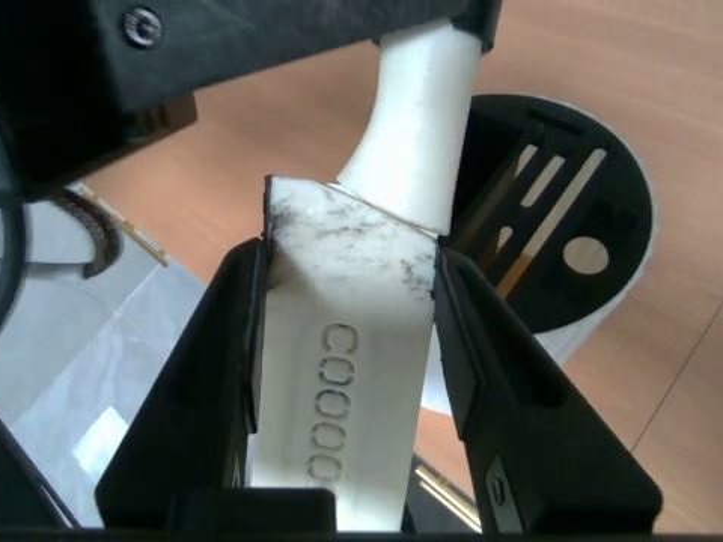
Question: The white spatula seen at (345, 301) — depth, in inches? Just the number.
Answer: 5.2

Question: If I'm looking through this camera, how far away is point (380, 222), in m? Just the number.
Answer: 0.133

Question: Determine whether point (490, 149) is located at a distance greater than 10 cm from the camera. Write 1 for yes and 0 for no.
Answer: 1

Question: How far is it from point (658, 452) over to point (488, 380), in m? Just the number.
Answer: 0.377

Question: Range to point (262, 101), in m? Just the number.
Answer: 0.618

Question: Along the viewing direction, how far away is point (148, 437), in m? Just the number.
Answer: 0.073

